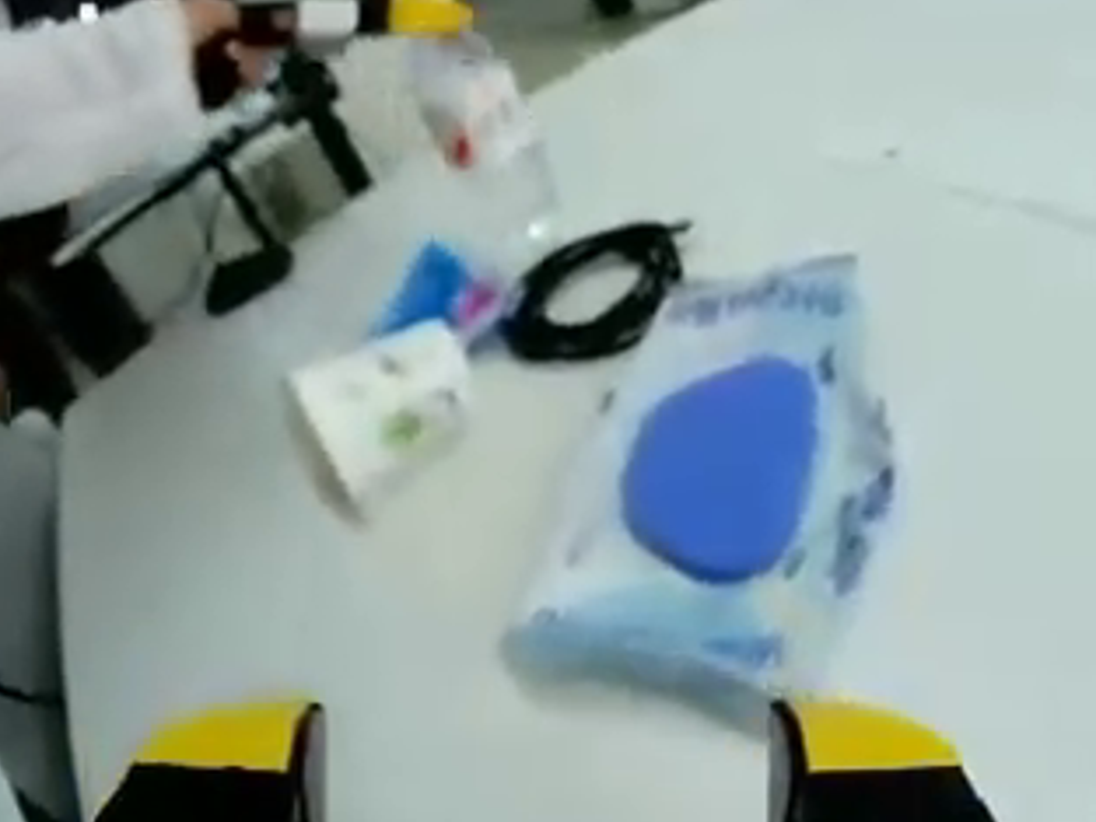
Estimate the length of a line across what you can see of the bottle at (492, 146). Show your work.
Real size: about 6.0 cm
Edge pixels: (447, 163), (539, 129)
Size in pixels = sqrt((539 - 447)^2 + (163 - 129)^2) = 98 px
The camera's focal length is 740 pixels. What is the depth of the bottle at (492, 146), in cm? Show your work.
Distance = focal length * real size / size in pixels = 740 * 6.0 / 98 = 45.3 cm
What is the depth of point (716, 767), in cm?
19.7
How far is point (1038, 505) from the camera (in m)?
0.212
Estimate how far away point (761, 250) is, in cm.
40.3
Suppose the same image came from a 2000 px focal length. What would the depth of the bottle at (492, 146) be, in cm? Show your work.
Distance = focal length * real size / size in pixels = 2000 * 6.0 / 98 = 122.4 cm
